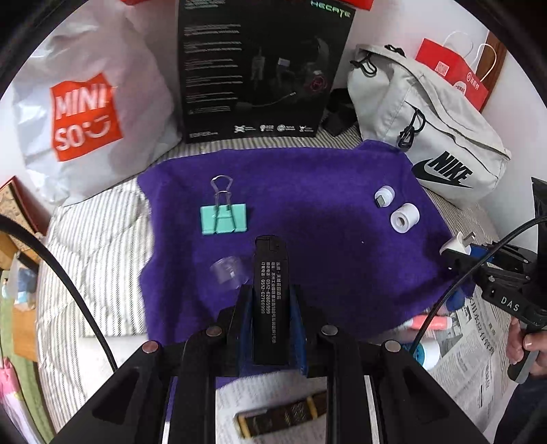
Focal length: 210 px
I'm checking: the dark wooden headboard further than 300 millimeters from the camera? I can't see the dark wooden headboard here.
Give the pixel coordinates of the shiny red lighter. The camera can't see the shiny red lighter from here.
